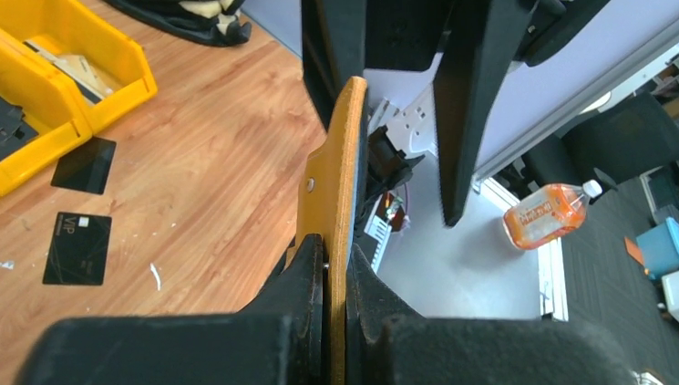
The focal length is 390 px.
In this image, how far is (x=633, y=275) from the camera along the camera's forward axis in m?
3.08

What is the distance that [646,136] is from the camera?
2.25 meters

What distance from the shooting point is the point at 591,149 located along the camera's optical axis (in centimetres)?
243.6

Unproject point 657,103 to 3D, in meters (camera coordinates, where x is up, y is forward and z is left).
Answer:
(0.535, 2.351, -1.917)

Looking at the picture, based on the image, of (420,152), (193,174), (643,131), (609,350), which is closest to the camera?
(609,350)

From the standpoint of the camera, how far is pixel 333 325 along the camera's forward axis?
97 mm

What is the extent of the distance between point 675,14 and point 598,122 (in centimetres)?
221.1

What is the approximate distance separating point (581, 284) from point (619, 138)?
96.6 centimetres

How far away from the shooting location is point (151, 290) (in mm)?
439

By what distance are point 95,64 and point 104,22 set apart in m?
0.07

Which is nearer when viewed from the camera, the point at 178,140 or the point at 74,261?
the point at 74,261

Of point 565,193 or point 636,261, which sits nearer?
point 565,193

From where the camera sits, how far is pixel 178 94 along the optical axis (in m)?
0.61

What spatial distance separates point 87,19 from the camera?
1.658ft

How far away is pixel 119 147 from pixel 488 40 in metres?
0.51

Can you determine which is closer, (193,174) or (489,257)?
(193,174)

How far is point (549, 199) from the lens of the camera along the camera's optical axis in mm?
807

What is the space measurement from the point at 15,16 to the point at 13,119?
0.14 metres

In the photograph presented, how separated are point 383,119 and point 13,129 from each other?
651 millimetres

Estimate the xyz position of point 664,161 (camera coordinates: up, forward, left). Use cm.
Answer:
(16.5, 210.4, -175.8)

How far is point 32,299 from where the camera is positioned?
37.7 cm

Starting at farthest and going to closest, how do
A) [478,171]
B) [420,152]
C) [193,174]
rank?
[478,171]
[420,152]
[193,174]

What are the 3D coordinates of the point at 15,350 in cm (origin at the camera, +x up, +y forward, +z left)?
(-14.3, 35.0, 29.4)
